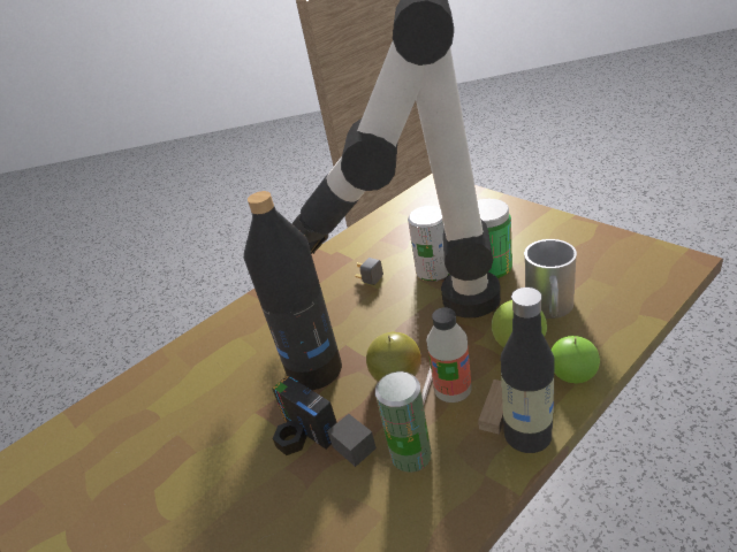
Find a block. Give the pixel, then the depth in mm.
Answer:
(351, 439), 741 mm

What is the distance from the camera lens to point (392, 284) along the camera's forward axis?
104.5 cm

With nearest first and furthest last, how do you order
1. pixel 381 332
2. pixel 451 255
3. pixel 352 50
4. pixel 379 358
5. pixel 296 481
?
pixel 296 481, pixel 379 358, pixel 451 255, pixel 381 332, pixel 352 50

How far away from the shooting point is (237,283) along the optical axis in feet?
8.364

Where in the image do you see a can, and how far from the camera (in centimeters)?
(404, 421), 66.6 centimeters

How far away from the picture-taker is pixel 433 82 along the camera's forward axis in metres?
0.727

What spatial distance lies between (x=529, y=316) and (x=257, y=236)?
0.347 meters

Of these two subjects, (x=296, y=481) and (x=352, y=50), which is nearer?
(x=296, y=481)

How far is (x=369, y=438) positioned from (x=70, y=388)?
1.836 m

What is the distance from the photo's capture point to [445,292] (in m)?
0.947

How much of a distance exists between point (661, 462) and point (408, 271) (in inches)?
38.91

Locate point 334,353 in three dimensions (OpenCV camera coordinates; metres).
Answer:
(-0.051, 0.117, 0.865)

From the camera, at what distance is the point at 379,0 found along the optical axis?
1.849 m

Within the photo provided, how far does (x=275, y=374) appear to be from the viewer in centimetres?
91.1

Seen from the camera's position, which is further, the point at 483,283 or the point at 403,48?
the point at 483,283

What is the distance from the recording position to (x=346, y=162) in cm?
75.4

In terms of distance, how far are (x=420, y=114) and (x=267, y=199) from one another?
0.772 ft

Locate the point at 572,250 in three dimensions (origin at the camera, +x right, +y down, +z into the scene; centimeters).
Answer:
(31.1, -3.9, 87.6)

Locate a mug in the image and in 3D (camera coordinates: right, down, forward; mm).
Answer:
[552, 276], at (272, 1, 852)

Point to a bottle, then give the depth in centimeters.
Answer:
(449, 357), 75.3 centimeters

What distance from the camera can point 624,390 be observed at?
1.742 meters
